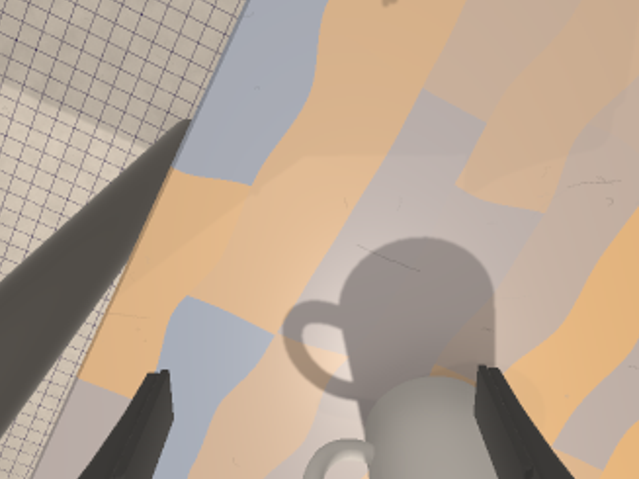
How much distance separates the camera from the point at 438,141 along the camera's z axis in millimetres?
236

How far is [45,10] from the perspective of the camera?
3.267 ft

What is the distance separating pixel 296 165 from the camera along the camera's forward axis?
0.793ft

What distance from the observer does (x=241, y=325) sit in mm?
282

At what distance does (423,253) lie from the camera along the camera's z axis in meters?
0.263

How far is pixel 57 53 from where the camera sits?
103.5 centimetres

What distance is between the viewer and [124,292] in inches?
10.75

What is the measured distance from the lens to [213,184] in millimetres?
246

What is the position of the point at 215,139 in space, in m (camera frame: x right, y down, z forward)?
(-0.048, -0.048, 0.236)

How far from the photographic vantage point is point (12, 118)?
1.098 meters

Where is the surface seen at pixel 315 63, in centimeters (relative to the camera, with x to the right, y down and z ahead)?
(-0.2, -8.0, 22.0)
